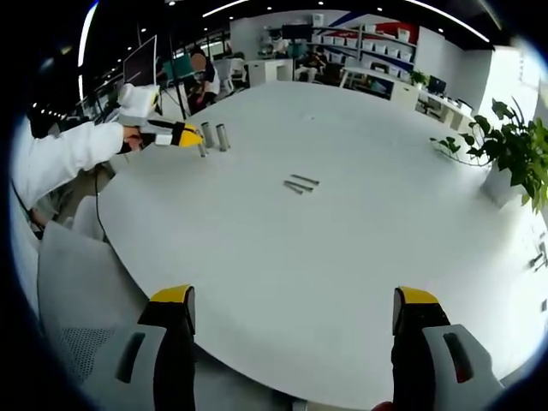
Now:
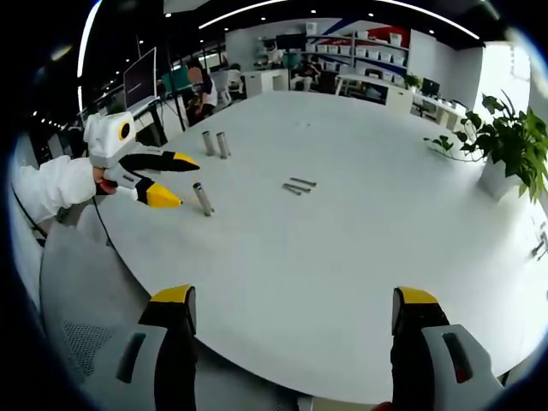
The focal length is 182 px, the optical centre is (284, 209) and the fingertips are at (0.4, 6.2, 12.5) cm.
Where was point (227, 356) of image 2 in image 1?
[223, 360]
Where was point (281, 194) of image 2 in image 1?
[282, 192]
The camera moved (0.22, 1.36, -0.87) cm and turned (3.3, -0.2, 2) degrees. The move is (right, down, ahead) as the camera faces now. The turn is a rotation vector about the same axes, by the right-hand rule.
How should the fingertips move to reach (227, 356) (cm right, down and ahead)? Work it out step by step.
In image 1: (223, 360)
Lens distortion: too large to triangulate
Depth: about 14.3 cm
Right of the camera: about -6.3 cm
Down from the camera: about 16.2 cm
Offset = (right, down, depth) - fingertips = (-6.3, 16.2, 14.3) - (0.4, 6.2, 12.5) = (-6.7, 10.0, 1.8) cm
Between the fingers? no
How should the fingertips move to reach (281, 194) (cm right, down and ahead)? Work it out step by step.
In image 1: (282, 192)
Lens distortion: small
Without the rotation = (282, 192) rotated by (-3.3, 0.2, -2) degrees = (282, 203)
Shift in y = 203 - 194 = 9 px, too small to triangulate
Depth: about 31.3 cm
Right of the camera = (x - centre x) * depth / focal length = (281 - 284) * 31.3 / 182 = -0.5 cm
Down from the camera = (y - centre y) * depth / focal length = (194 - 209) * 31.3 / 182 = -2.6 cm
Offset = (right, down, depth) - fingertips = (-0.5, -2.6, 31.3) - (0.4, 6.2, 12.5) = (-0.9, -8.8, 18.8) cm
Between the fingers? no
